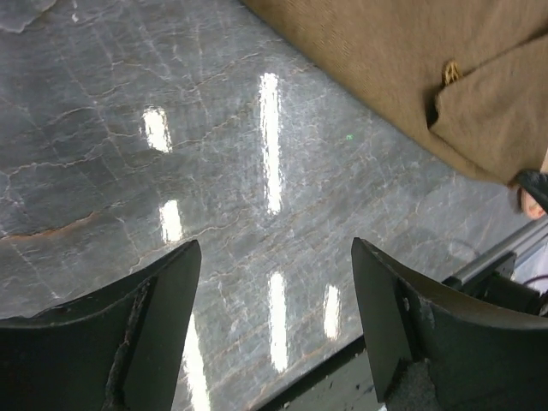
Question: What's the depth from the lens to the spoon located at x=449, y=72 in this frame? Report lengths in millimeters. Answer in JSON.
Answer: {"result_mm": 286}

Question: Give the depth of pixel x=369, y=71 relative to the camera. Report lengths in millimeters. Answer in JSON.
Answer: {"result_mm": 227}

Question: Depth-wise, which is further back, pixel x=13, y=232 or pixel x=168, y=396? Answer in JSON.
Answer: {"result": "pixel x=13, y=232"}

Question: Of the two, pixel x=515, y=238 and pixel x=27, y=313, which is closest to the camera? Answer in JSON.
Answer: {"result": "pixel x=27, y=313"}

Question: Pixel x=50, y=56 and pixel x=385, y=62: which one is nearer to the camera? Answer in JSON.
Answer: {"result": "pixel x=50, y=56"}

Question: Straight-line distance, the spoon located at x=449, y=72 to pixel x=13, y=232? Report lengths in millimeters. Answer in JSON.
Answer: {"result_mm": 322}

